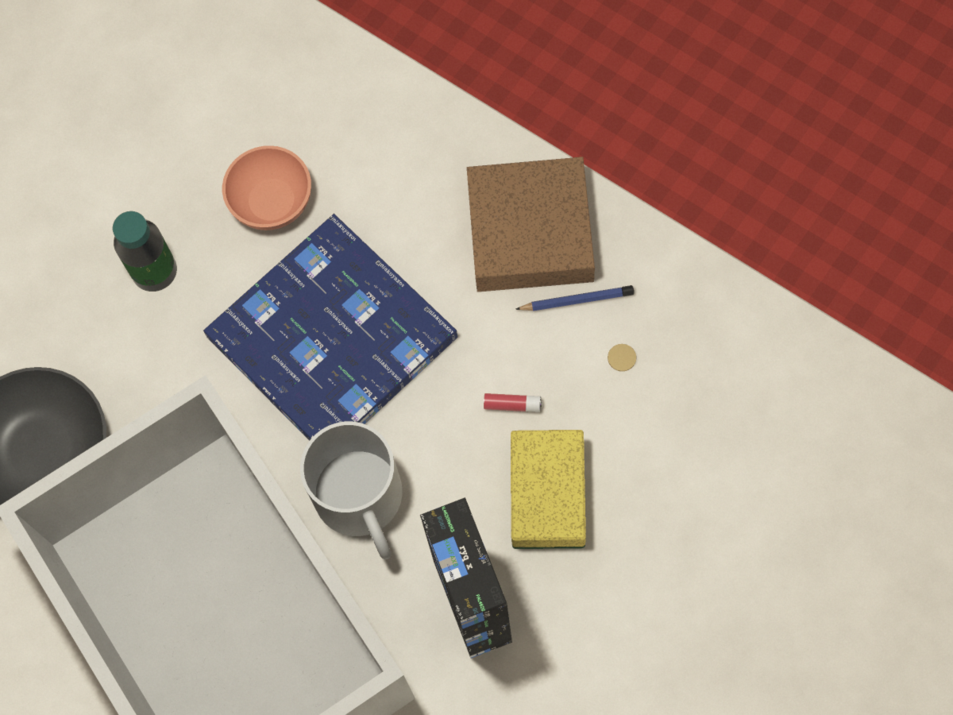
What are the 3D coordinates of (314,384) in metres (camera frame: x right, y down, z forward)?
(-0.143, 0.023, 1.579)

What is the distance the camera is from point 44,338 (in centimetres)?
162.7

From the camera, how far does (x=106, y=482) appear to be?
1.51 meters

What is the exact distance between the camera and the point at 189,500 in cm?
156.8

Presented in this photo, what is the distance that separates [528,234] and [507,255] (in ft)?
0.09

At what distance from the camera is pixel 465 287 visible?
1.63 metres

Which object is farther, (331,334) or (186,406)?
(331,334)

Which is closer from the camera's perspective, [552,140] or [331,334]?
[331,334]

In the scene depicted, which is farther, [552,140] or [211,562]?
[552,140]

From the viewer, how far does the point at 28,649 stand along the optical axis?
1.53 m

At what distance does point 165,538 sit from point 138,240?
259mm

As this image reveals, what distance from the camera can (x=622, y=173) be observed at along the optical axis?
7.936 ft

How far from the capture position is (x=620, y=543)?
1542 mm

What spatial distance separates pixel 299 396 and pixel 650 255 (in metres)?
0.34

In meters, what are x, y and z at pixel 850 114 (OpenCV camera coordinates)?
(0.509, -0.331, 2.434)

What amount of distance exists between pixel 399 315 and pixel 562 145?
0.90 m

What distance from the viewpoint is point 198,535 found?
155.7 centimetres
